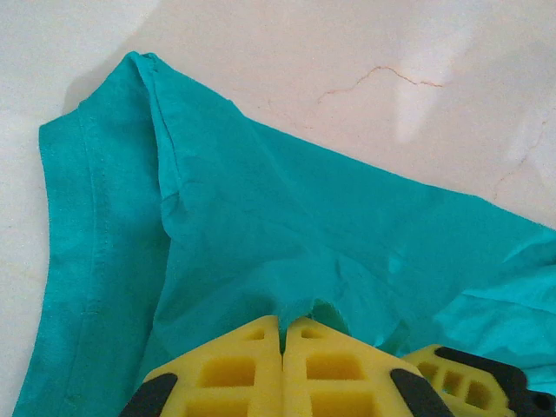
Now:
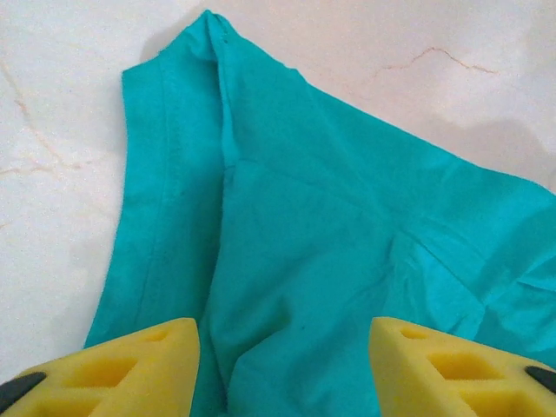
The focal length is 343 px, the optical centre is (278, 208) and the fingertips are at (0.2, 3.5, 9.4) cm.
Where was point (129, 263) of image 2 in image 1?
[61, 323]
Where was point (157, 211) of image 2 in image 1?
[88, 268]
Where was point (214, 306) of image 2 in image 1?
[156, 348]
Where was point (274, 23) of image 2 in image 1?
[208, 54]
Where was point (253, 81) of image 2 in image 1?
[188, 113]
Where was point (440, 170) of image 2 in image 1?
[382, 193]
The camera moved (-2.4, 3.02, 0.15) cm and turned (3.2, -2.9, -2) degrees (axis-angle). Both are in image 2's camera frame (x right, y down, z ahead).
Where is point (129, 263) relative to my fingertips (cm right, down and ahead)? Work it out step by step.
Same point in image 1: (61, 323)
Lens distortion: small
Without the rotation = (61, 323) rotated by (-3.2, 2.9, 2) degrees = (77, 334)
Disparity in y = 334 - 263 = 71 px
Pixels from centre = 334 - 208 = 126 px
Depth = (focal length * move down - pixels from centre * move ahead) / disparity = (343 * 3.02 - 126 * 0.15) / 71 = (1035.86 - 18.9) / 71 = 1016.96 / 71 = 14.3 cm
Right of the camera = (x - centre x) * depth / focal length = (129 - 278) * 14.3 / 343 = -6.2 cm
Down from the camera = (y - centre y) * depth / focal length = (263 - 208) * 14.3 / 343 = 2.3 cm
From the fingertips = (right, down, depth) - fingertips = (-6.2, 2.3, 14.3) - (0.2, 3.5, 9.4) = (-6.4, -1.2, 4.9) cm
Between the fingers? no
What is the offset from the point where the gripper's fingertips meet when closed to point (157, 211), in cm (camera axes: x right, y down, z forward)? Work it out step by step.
Same point in image 1: (88, 268)
Lens distortion: small
Without the rotation = (88, 268) rotated by (-3.2, 2.9, 2) degrees = (106, 280)
Disparity in y = 280 - 211 = 69 px
Pixels from centre = 280 - 208 = 72 px
Depth = (focal length * move down - pixels from centre * move ahead) / disparity = (343 * 3.02 - 72 * 0.15) / 69 = (1035.86 - 10.8) / 69 = 1025.06 / 69 = 14.9 cm
Right of the camera = (x - centre x) * depth / focal length = (157 - 278) * 14.9 / 343 = -5.3 cm
Down from the camera = (y - centre y) * depth / focal length = (211 - 208) * 14.9 / 343 = 0.1 cm
From the fingertips = (right, down, depth) - fingertips = (-5.3, 0.1, 14.9) - (0.2, 3.5, 9.4) = (-5.5, -3.4, 5.5) cm
Between the fingers? no
